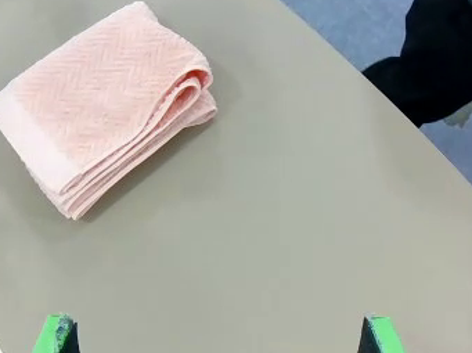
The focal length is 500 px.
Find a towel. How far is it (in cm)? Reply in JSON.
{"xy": [105, 108], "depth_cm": 59.5}
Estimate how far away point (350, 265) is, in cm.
57.8
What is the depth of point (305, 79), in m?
0.663
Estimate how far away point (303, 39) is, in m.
0.685
